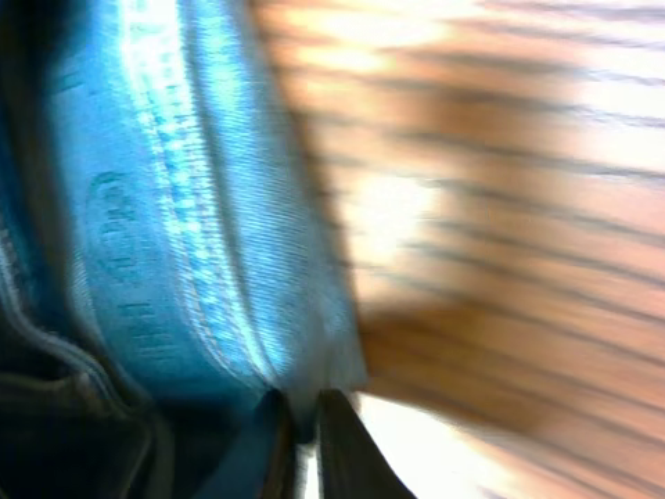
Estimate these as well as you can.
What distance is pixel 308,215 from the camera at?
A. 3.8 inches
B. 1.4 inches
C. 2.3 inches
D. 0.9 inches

A.

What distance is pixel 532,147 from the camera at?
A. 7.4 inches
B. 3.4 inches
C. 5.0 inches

B.

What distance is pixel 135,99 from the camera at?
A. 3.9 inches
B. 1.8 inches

A.

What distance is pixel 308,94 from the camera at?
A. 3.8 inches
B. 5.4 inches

A.

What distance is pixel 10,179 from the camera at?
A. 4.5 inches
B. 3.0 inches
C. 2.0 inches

A.

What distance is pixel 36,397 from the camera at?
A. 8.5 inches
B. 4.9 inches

B.

